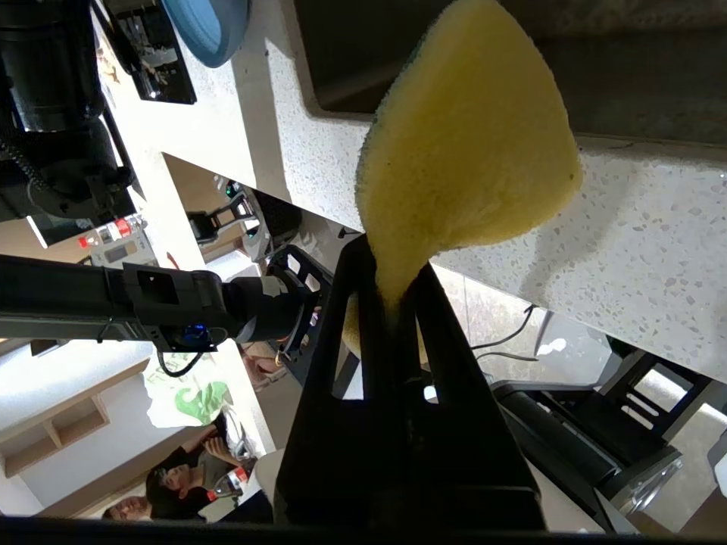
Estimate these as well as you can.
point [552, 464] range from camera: 18.0 inches
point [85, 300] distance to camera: 18.2 inches
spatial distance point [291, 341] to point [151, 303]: 7.7 inches
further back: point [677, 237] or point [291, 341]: point [291, 341]
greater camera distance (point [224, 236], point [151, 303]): point [224, 236]
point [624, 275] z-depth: 9.6 inches
